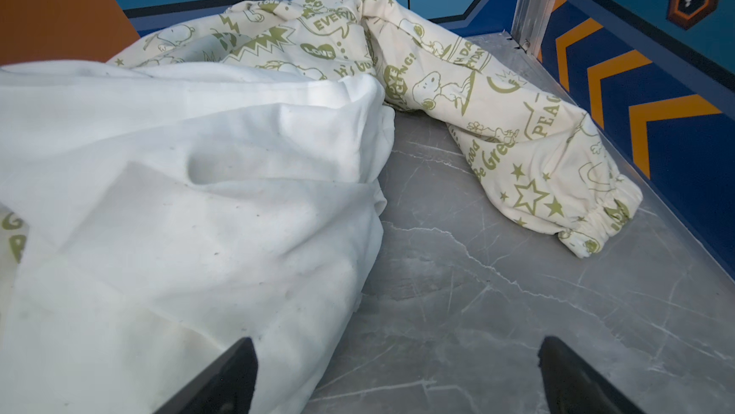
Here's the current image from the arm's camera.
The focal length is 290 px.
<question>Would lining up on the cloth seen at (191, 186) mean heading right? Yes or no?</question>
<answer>no</answer>
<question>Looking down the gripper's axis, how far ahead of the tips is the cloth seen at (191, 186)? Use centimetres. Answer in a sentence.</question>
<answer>Ignoring sideways offset, the cloth seen at (191, 186) is ahead of the fingertips along the approach axis by 3 centimetres.</answer>
